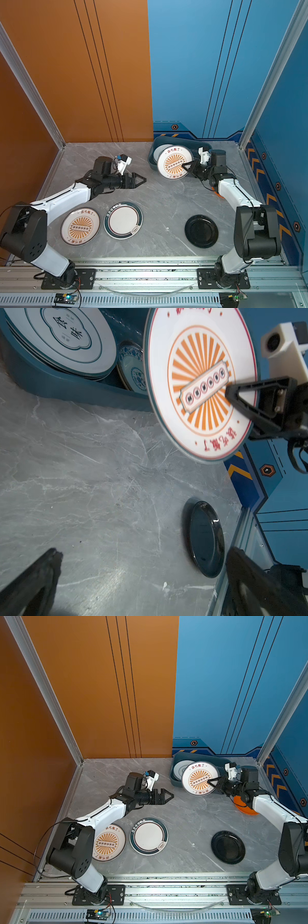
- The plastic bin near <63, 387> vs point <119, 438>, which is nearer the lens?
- Looking at the plastic bin near <63, 387> and point <119, 438>, the camera sits closer to the plastic bin near <63, 387>.
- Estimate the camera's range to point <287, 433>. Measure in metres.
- Point <287, 433> has a depth from the camera of 0.222 m.
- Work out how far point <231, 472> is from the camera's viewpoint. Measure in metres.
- Point <231, 472> is at a depth of 0.712 m.
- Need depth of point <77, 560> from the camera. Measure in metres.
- The depth of point <77, 560> is 0.211 m.
